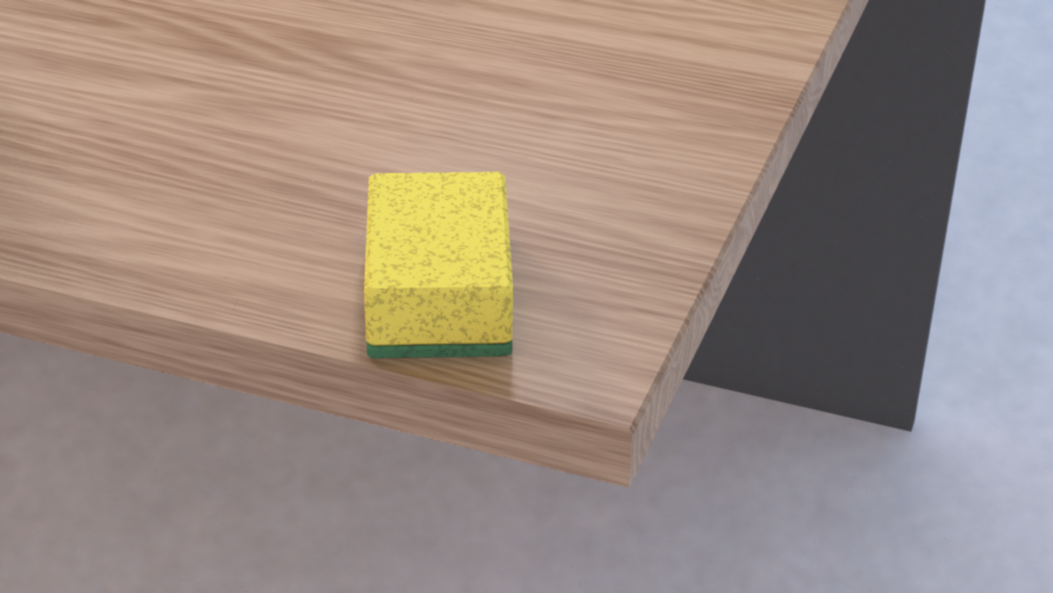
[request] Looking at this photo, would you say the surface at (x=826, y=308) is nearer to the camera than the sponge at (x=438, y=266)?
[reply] No
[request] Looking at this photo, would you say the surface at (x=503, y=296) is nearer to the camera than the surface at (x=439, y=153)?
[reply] Yes
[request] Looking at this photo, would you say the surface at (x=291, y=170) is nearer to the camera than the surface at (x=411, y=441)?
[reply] Yes
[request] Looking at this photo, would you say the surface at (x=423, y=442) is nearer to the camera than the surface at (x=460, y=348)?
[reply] No
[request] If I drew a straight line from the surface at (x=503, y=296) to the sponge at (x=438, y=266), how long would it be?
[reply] 31 mm
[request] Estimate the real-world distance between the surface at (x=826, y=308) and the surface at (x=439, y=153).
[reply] 1185 mm
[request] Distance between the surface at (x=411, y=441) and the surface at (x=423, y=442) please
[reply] 14 mm
